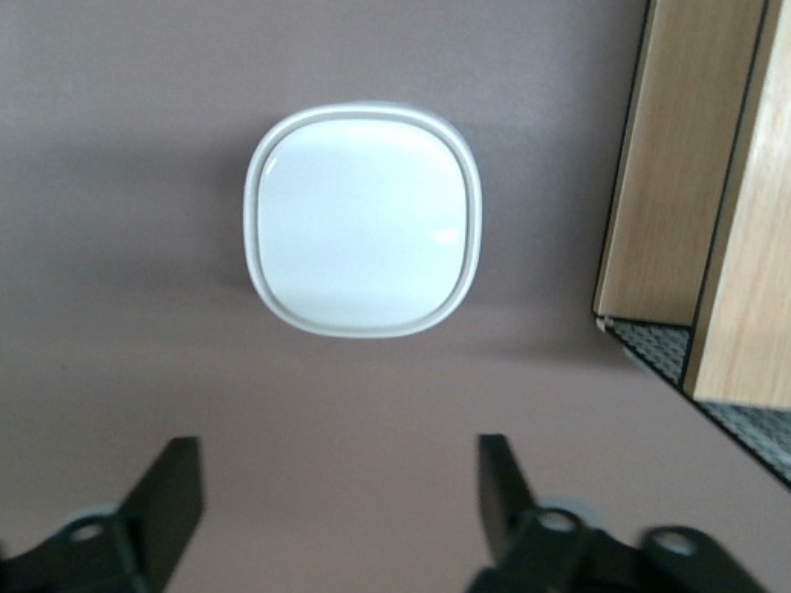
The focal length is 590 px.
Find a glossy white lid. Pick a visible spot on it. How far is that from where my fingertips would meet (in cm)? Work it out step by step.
Where the fingertips would meet: pixel (344, 442), depth ≈ 15.5 cm
Glossy white lid: pixel (363, 216), depth ≈ 32.5 cm
Ahead = object depth - fingertip depth = 32.5 - 15.5 = 17.0 cm
Right of the fingertips ≈ 0.0 cm
Down from the fingertips ≈ -6.6 cm
Straight-line distance = √(ahead² + right² + down²) = √(17.0² + 0.0² + (-6.6)²) = 18.2 cm
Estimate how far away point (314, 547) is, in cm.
51.1
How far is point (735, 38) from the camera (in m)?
0.415
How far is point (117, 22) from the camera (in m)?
0.432
